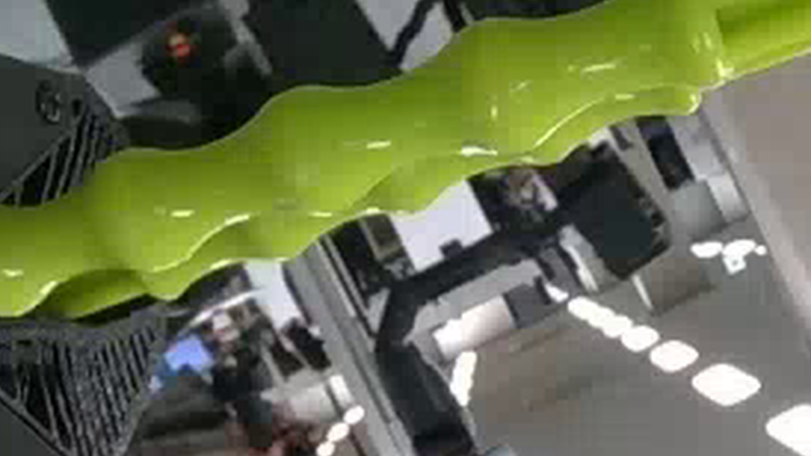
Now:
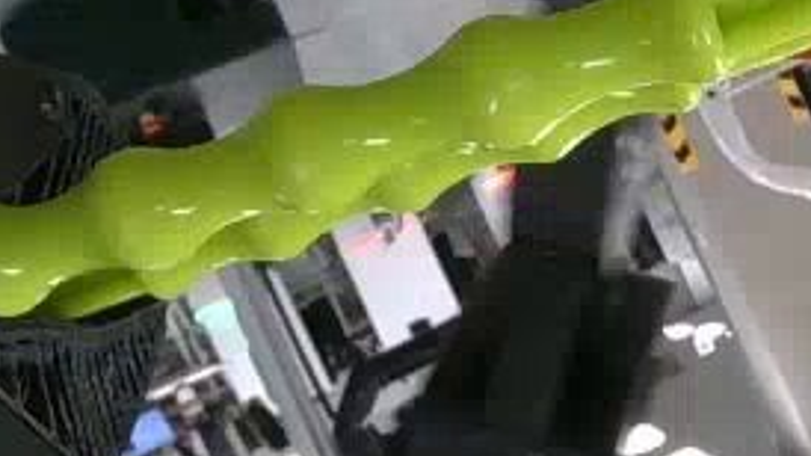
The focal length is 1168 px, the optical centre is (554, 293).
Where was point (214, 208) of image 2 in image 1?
moved
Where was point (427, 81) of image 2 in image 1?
moved
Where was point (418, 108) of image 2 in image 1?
moved
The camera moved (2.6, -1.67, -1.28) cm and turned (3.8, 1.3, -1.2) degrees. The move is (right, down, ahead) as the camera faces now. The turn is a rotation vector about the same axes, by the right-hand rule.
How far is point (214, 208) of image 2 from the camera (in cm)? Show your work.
In image 1: it moved, so can't triangulate
Estimated depth ≈ 13.0 cm
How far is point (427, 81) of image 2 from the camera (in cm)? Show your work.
In image 1: it moved, so can't triangulate
Estimated depth ≈ 12.6 cm
